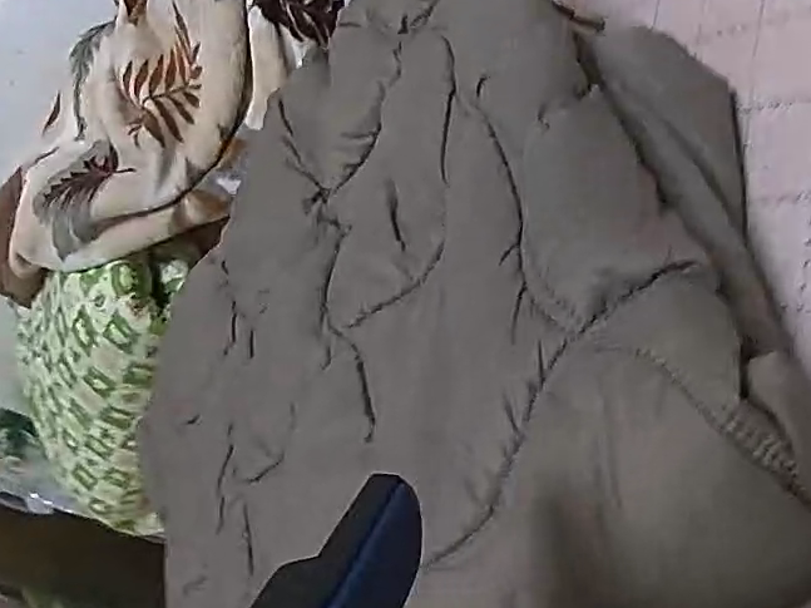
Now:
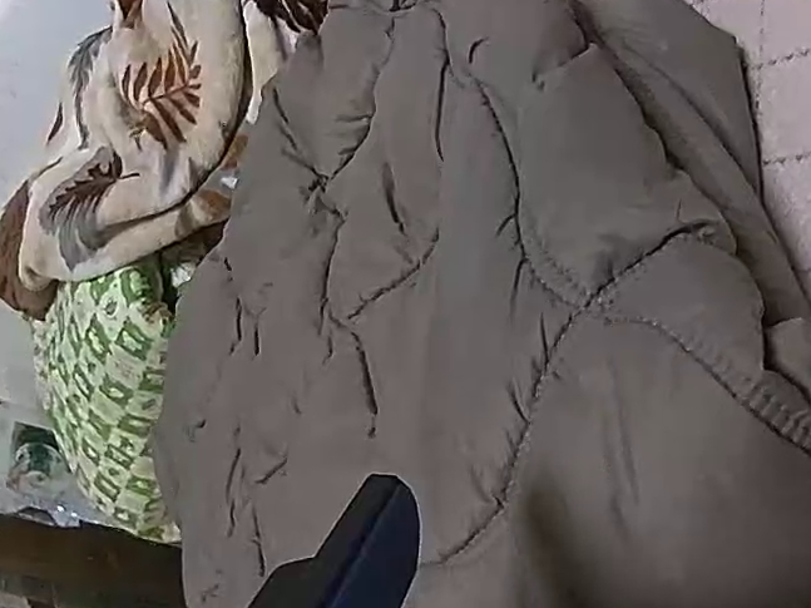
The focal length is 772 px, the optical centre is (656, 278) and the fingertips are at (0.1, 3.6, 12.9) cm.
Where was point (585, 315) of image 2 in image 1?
[579, 341]
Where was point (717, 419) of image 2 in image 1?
[696, 442]
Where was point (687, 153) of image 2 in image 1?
[677, 194]
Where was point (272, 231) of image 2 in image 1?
[272, 238]
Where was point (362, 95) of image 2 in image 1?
[368, 114]
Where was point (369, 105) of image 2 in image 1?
[374, 124]
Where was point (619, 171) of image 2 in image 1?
[615, 209]
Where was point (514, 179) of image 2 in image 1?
[518, 212]
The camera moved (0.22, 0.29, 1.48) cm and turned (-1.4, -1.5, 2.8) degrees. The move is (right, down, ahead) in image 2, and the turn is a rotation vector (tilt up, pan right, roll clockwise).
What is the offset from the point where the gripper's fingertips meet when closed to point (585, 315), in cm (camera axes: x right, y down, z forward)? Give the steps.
Match in image 1: (579, 341)
Lens distortion: too large to triangulate
Estimated depth ≈ 15.6 cm
Right of the camera = (x − centre x) × depth ÷ focal length = (585 − 656) × 15.6 ÷ 772 = -1.4 cm
Down from the camera = (y − centre y) × depth ÷ focal length = (315 − 278) × 15.6 ÷ 772 = 0.7 cm
From the fingertips = (right, down, depth) − fingertips = (-1.4, 0.7, 15.6) − (0.1, 3.6, 12.9) = (-1.5, -2.9, 2.7) cm
Between the fingers? no
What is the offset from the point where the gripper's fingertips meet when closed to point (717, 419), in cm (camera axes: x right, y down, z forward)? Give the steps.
Match in image 1: (696, 442)
Lens distortion: small
Without the rotation = (696, 442) rotated by (1.4, 1.5, -2.8) degrees = (724, 420)
Shift in x = 724 − 717 = 7 px, too small to triangulate
Estimated depth ≈ 13.2 cm
Right of the camera = (x − centre x) × depth ÷ focal length = (717 − 656) × 13.2 ÷ 772 = 1.0 cm
Down from the camera = (y − centre y) × depth ÷ focal length = (419 − 278) × 13.2 ÷ 772 = 2.4 cm
From the fingertips = (right, down, depth) − fingertips = (1.0, 2.4, 13.2) − (0.1, 3.6, 12.9) = (0.9, -1.2, 0.3) cm
Between the fingers? maybe
